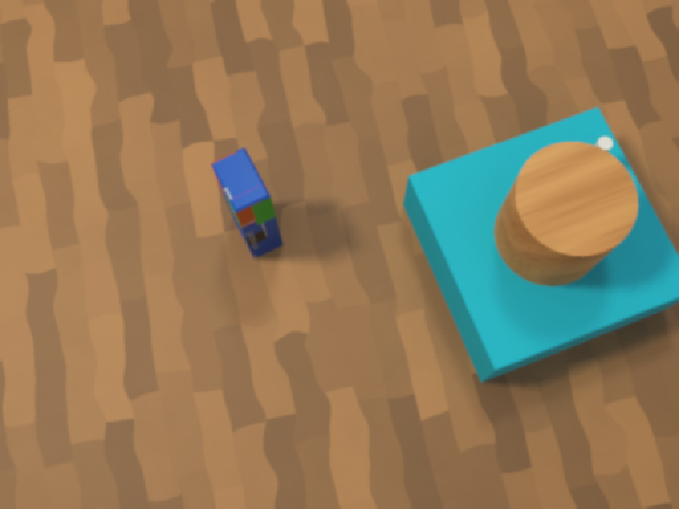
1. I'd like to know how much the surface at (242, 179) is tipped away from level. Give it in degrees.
0°
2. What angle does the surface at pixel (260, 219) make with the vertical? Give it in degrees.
0°
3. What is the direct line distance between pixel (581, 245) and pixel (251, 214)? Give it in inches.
4 inches
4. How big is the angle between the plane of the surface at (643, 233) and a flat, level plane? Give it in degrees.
0°
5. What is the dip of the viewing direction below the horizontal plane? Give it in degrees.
73°
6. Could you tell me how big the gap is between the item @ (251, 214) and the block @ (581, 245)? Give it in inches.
2 inches
